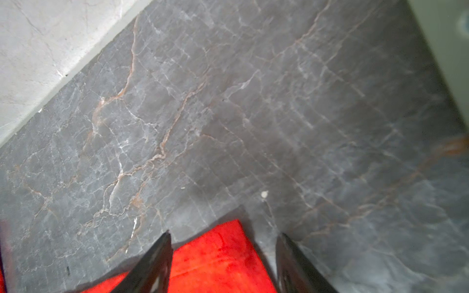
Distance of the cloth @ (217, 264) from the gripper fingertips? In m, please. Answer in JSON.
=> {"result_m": 0.027}
